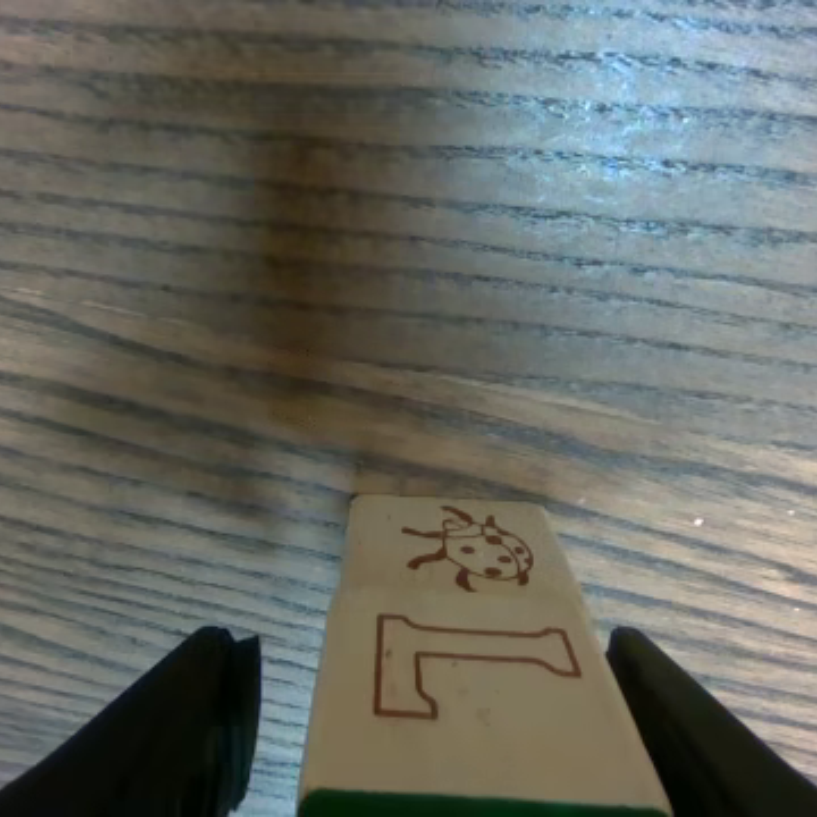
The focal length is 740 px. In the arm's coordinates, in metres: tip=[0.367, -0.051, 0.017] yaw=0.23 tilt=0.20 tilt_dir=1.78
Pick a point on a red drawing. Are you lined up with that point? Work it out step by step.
Red drawing: pixel (411, 643)
Where the gripper would land: (396, 584)
Offset right in the picture ≈ 0.002 m
Offset up in the picture ≈ 0.013 m (measured parallel to the ground, though from here the point appears below the landing spot)
Picture right, in the arm's axes = (cos(yaw), sin(yaw)) = (cos(0.23), sin(0.23)) = (0.974, 0.228)
Picture up, in the arm's axes = (-sin(yaw), cos(yaw)) = (-0.228, 0.974)
Move = offset right × picture right + offset up × picture up = 0.002 × (0.974, 0.228) + 0.013 × (-0.228, 0.974) = (-0.001, 0.013) m
Target = tip + move = (0.367, -0.051) + (-0.001, 0.013) = (0.366, -0.038) m
Length of the move = √((-0.001)² + 0.013²) = 0.013 m
Lined up (within 0.02 m)? 0.013 < 0.02, so yes
